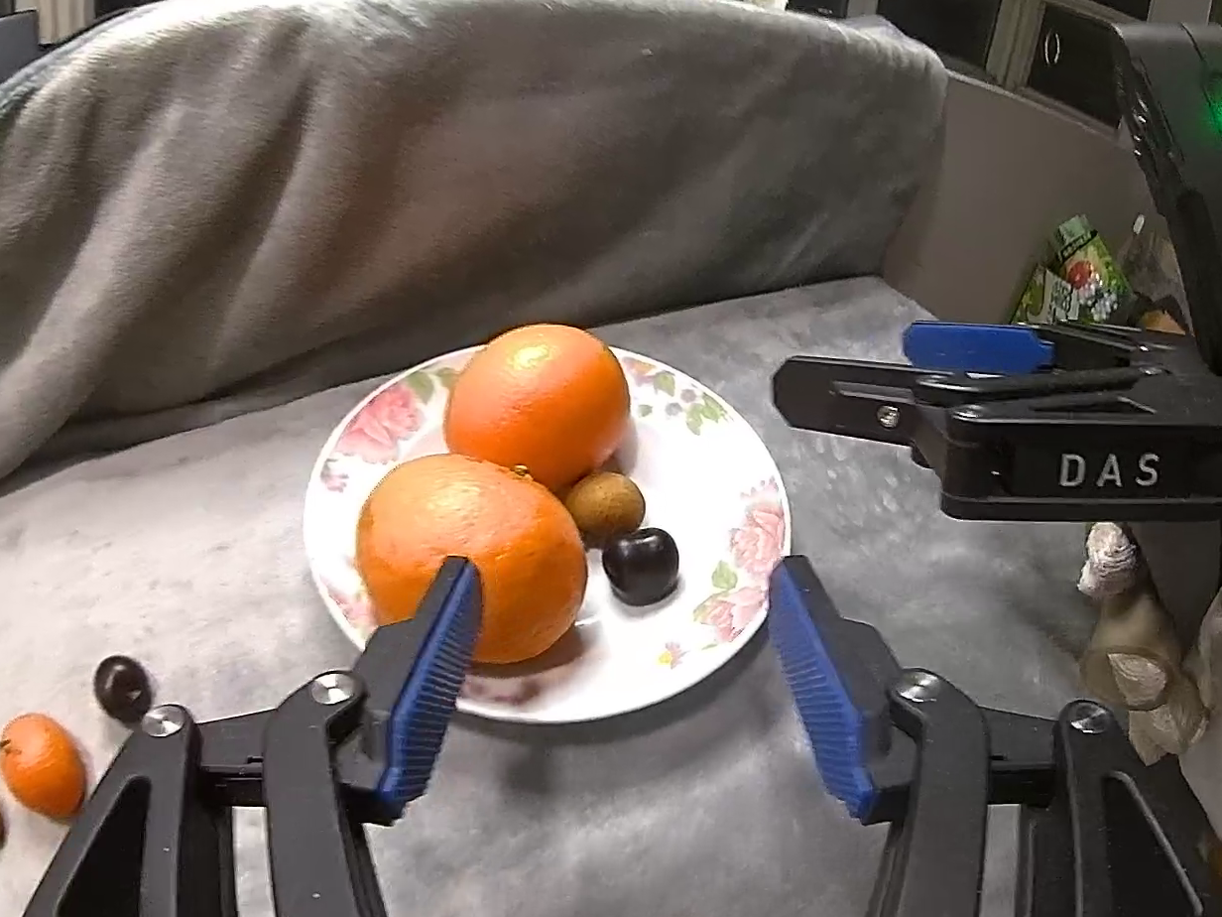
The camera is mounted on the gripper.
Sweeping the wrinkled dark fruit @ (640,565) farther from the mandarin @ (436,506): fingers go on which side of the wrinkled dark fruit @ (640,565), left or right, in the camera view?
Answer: left
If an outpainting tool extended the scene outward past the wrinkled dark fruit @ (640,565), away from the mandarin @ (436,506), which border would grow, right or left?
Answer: right
